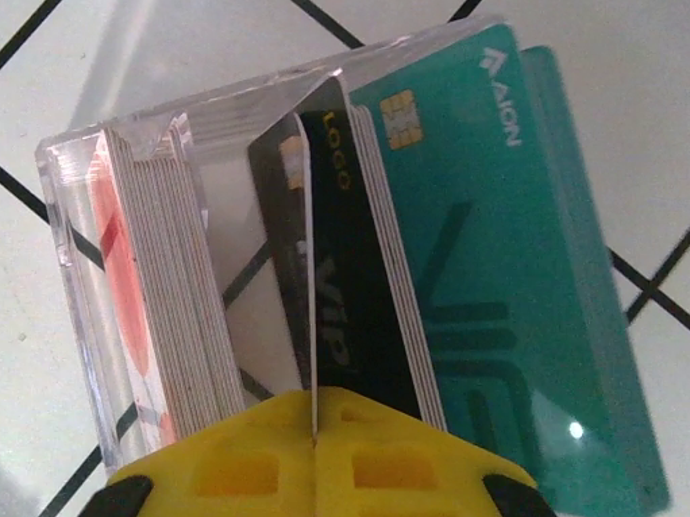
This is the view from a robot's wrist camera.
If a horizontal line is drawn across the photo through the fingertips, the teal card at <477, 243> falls above it.
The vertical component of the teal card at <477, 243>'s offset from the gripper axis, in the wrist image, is 2 cm up.
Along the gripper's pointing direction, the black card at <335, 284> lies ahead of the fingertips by 2 cm.
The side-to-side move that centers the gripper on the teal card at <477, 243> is 3 cm to the right.
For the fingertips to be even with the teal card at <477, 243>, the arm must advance 2 cm.
